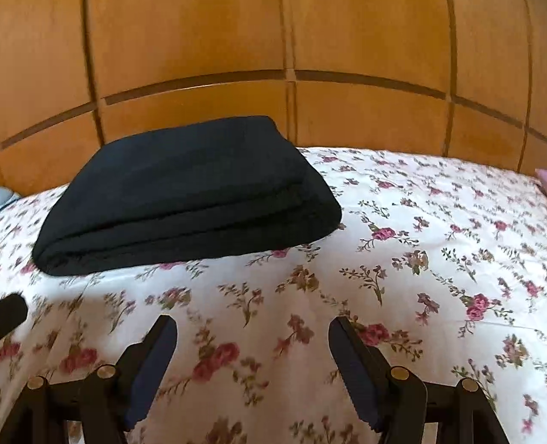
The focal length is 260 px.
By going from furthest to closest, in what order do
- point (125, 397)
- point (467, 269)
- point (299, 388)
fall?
point (467, 269) → point (299, 388) → point (125, 397)

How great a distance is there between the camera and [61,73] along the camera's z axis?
0.33 meters

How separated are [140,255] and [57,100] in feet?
1.52

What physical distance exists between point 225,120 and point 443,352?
15.41 inches

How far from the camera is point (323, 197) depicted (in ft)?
0.81

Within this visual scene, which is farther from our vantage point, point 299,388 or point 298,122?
point 298,122

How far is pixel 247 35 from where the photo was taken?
1.230ft

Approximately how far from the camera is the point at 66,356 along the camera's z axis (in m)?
0.12

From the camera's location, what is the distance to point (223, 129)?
1.181 feet

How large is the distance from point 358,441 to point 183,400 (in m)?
0.09

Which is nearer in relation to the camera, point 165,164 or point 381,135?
point 165,164

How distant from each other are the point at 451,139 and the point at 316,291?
1.908ft

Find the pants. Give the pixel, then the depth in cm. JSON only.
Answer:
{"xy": [186, 193], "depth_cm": 22.7}

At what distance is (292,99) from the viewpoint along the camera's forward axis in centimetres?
44.5

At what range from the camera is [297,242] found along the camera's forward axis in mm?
223

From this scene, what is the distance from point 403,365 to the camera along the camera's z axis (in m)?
0.12

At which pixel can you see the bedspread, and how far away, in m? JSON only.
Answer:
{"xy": [426, 250], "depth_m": 0.208}

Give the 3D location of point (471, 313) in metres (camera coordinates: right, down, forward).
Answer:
(0.148, 0.062, 0.144)

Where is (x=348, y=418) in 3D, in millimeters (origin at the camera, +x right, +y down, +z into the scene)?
(39, 92, 96)
